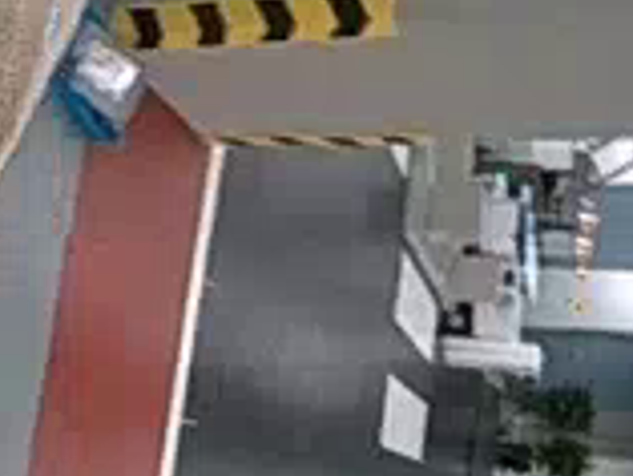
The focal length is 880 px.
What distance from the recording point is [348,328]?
5.454 metres

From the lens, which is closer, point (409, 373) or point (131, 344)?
point (131, 344)

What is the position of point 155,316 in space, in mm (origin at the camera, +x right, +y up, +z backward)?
(-544, -262, -2883)

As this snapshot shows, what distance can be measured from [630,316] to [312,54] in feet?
40.529

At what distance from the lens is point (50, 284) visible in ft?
7.417

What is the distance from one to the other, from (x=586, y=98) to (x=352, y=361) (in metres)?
3.227

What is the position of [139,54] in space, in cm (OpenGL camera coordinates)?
(-52.2, 53.2, -255.4)

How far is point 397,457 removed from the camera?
23.823ft

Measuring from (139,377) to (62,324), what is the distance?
525 millimetres

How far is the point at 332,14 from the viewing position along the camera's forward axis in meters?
2.320

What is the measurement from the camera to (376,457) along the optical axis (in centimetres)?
645.4

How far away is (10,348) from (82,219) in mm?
478

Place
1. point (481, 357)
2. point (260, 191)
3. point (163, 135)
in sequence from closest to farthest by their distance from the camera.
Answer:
point (163, 135)
point (260, 191)
point (481, 357)

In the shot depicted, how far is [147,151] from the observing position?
277.9 cm

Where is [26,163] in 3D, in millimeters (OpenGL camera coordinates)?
(-730, 191, -2139)

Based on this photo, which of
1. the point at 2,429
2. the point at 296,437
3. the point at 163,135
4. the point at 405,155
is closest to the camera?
the point at 2,429

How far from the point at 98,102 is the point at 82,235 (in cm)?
39.0

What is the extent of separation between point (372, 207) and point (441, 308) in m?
3.307

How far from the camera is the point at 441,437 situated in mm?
9501

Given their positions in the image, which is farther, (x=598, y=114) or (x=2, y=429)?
(x=598, y=114)

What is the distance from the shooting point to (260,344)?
153.43 inches

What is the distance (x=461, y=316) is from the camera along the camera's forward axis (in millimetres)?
9380

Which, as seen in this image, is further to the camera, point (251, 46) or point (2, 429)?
point (251, 46)
